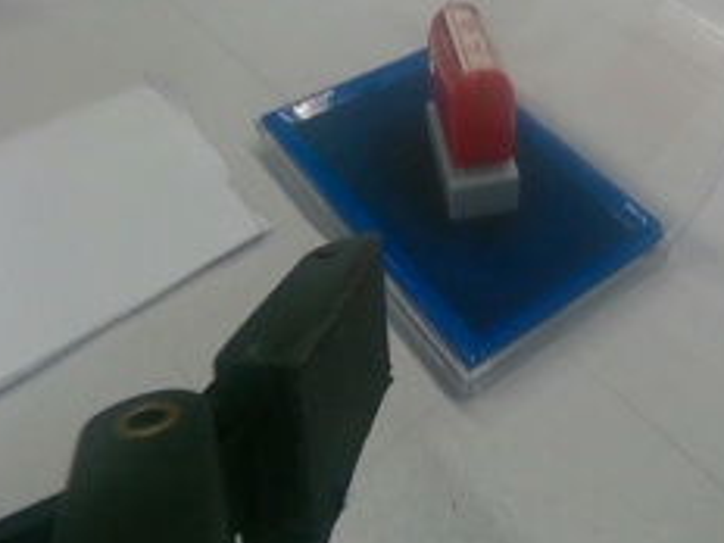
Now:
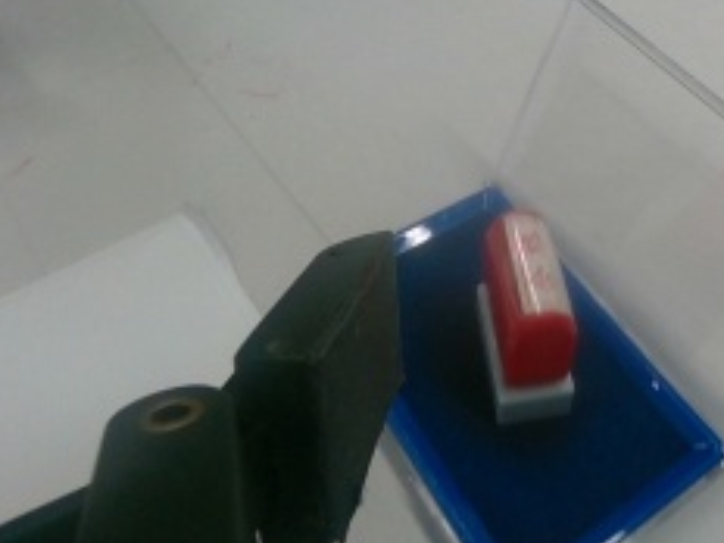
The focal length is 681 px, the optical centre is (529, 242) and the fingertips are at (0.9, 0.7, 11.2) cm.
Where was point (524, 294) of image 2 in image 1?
[463, 59]
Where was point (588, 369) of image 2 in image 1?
[532, 168]
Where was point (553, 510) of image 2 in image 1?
[505, 280]
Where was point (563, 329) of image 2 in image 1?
[501, 85]
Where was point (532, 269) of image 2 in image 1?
[469, 42]
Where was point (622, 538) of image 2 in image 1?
[569, 301]
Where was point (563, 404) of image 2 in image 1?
[510, 194]
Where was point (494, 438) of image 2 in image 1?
[449, 236]
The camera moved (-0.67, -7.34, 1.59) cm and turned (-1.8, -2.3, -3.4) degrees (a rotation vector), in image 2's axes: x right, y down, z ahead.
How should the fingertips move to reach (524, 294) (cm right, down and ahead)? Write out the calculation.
Same point in image 1: (463, 59)
Lens distortion: small
Corrected for the turn = (463, 59) rotated by (1.8, 2.3, 3.4) degrees = (502, 34)
Disparity in y = 34 − 294 = -260 px
Pixels from centre = 34 − 242 = -208 px
Depth = (focal length × move down − pixels from centre × move ahead) / disparity = (681 × (-7.34) − (-208) × 1.59) / (-260) = (-4998.54 − (-330.72)) / (-260) = -4667.82 / (-260) = 18.0 cm
Right of the camera = (x − centre x) × depth / focal length = (524 − 529) × 18.0 / 681 = -0.1 cm
Down from the camera = (y − centre y) × depth / focal length = (294 − 242) × 18.0 / 681 = 1.4 cm
From the fingertips = (right, down, depth) − fingertips = (-0.1, 1.4, 18.0) − (0.9, 0.7, 11.2) = (-1.0, 0.7, 6.8) cm
Would closing now pinch that exact spot? no
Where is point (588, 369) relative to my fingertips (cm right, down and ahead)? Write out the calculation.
Same point in image 1: (532, 168)
Lens distortion: small
Corrected for the turn = (532, 168) rotated by (1.8, 2.3, 3.4) degrees = (564, 147)
Disparity in y = 147 − 369 = -222 px
Pixels from centre = 147 − 242 = -95 px
Depth = (focal length × move down − pixels from centre × move ahead) / disparity = (681 × (-7.34) − (-95) × 1.59) / (-222) = (-4998.54 − (-151.05)) / (-222) = -4847.49 / (-222) = 21.8 cm
Right of the camera = (x − centre x) × depth / focal length = (588 − 529) × 21.8 / 681 = 1.9 cm
Down from the camera = (y − centre y) × depth / focal length = (369 − 242) × 21.8 / 681 = 4.1 cm
From the fingertips = (right, down, depth) − fingertips = (1.9, 4.1, 21.8) − (0.9, 0.7, 11.2) = (1.0, 3.4, 10.6) cm
Would closing now pinch that exact spot? no
